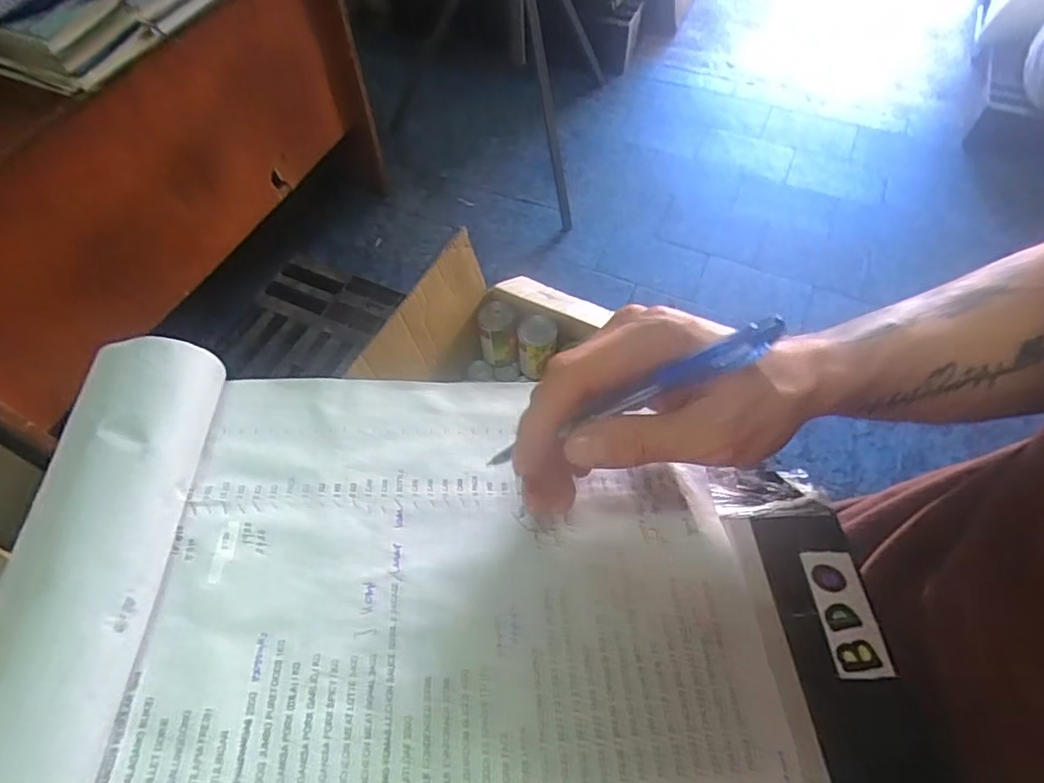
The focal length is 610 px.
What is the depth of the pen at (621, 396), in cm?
25.3
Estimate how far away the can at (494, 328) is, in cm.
123.2
